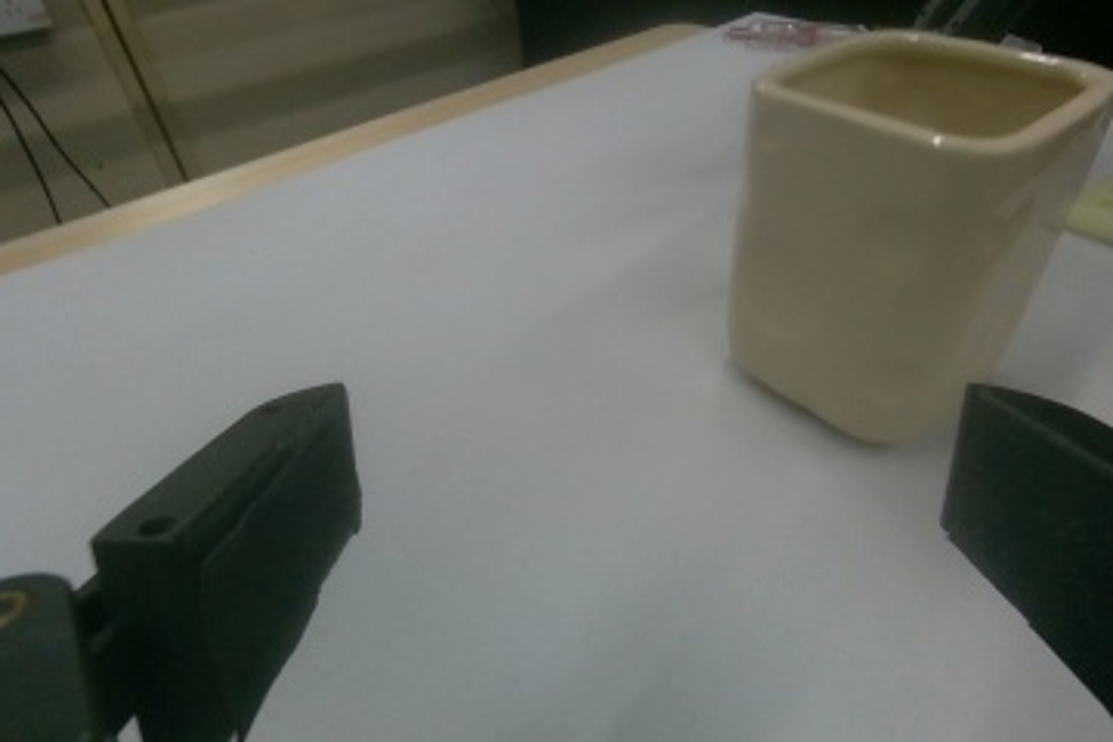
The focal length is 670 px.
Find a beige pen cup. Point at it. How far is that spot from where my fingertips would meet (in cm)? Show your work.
Where the fingertips would meet: pixel (639, 416), depth: about 11.4 cm
Beige pen cup: pixel (925, 134), depth: about 16.1 cm
Ahead = object depth - fingertip depth = 16.1 - 11.4 = 4.7 cm
Right of the fingertips: about 7.4 cm
Down from the fingertips: about -6.5 cm
Straight-line distance = sqrt(ahead^2 + right^2 + down^2) = sqrt(4.7^2 + 7.4^2 + (-6.5)^2) = 10.9 cm
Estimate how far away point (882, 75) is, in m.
0.23
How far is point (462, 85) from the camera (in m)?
1.78
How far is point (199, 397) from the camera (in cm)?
26.7
